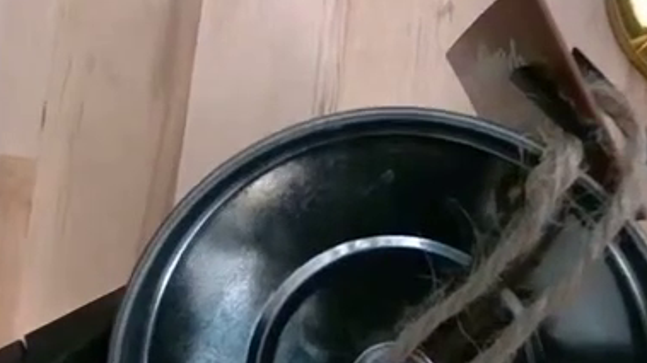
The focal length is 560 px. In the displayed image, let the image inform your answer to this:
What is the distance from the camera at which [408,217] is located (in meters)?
0.082

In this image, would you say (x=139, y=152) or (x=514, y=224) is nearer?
(x=514, y=224)

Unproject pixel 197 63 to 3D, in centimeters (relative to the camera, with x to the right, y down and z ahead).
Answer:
(-3.8, -3.5, 16.8)

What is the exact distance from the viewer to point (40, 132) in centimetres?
17.1

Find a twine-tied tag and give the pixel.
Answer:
(542, 74)

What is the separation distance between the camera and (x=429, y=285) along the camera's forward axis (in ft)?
0.266

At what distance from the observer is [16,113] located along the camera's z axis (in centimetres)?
17.2

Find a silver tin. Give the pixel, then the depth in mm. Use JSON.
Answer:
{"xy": [405, 329], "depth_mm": 78}

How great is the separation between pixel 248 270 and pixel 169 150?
0.093 meters

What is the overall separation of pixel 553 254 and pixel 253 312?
0.145ft

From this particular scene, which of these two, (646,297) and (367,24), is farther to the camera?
(367,24)

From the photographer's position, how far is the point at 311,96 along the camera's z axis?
0.536 ft

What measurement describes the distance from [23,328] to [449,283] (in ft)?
0.468

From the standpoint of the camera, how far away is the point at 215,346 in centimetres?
8.3

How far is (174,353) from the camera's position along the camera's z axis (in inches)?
3.23

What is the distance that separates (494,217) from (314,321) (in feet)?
0.101

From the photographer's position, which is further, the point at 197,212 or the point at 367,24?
the point at 367,24

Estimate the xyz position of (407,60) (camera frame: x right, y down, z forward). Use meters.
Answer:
(0.025, -0.035, 0.161)

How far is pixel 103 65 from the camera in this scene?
17.0cm
